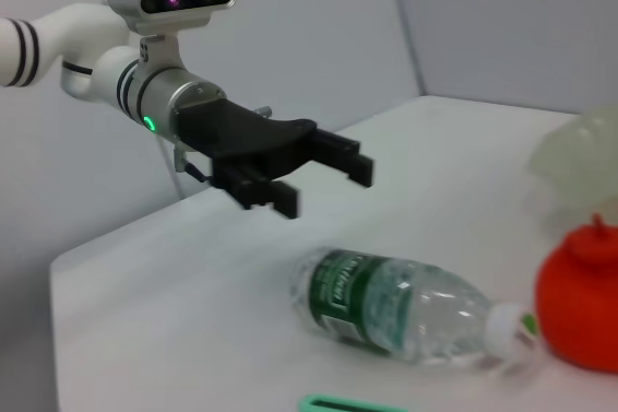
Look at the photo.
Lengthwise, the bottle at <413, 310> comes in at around 17 cm.
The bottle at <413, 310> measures 6 cm across.
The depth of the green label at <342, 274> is 45 cm.
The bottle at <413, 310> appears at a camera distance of 40 cm.
